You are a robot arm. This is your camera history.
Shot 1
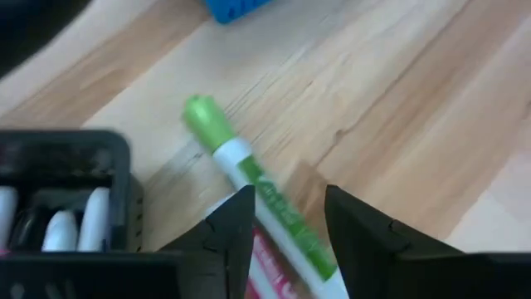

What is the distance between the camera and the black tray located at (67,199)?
0.13 m
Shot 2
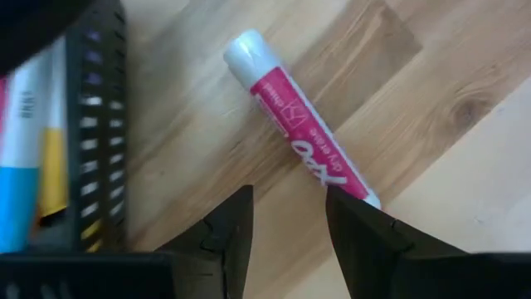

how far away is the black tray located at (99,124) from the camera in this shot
0.10 m
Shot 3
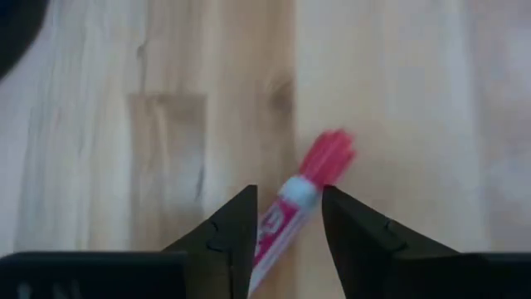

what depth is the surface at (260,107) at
0.13 m
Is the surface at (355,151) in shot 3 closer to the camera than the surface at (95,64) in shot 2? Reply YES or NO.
NO
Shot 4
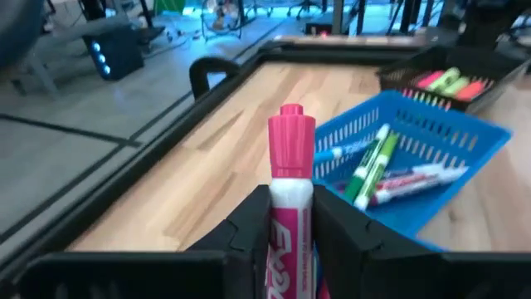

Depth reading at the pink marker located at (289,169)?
0.09 m
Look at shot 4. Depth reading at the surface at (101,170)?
1.73 m
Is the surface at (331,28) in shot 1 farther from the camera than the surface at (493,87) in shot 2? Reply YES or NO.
YES
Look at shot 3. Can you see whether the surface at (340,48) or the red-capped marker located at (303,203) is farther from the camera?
the surface at (340,48)
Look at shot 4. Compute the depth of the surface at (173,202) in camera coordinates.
0.26 m
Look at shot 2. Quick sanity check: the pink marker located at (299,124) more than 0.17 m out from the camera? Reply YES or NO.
NO
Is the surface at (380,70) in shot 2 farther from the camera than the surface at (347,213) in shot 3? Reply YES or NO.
YES
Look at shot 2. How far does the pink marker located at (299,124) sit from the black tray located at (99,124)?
0.08 m
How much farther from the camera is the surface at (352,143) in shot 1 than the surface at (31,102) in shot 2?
0.06 m
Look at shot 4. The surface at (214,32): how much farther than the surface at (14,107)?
1.38 m
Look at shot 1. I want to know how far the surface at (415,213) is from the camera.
0.14 m
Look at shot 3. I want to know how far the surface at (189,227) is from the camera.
0.13 m
